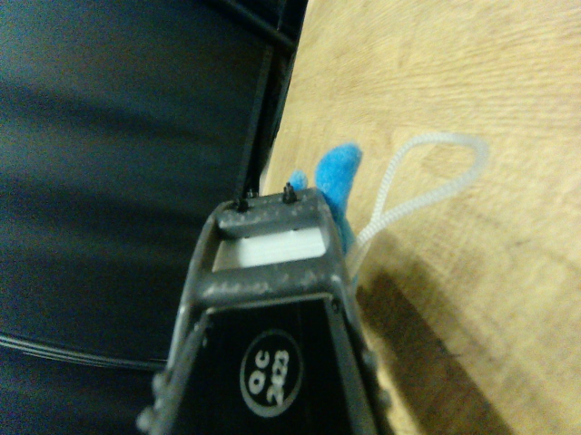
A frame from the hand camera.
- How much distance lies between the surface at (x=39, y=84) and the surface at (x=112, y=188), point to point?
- Around 0.208m
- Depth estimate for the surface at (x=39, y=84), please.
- Around 0.435m
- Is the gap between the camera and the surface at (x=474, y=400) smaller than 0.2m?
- Yes
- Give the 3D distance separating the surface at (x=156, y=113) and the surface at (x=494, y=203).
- Around 0.518m
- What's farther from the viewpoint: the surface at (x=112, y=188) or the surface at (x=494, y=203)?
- The surface at (x=112, y=188)
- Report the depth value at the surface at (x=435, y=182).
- Around 0.127m
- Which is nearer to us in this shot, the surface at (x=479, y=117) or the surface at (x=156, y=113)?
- The surface at (x=479, y=117)
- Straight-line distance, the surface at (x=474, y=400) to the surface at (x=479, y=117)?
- Around 0.108m
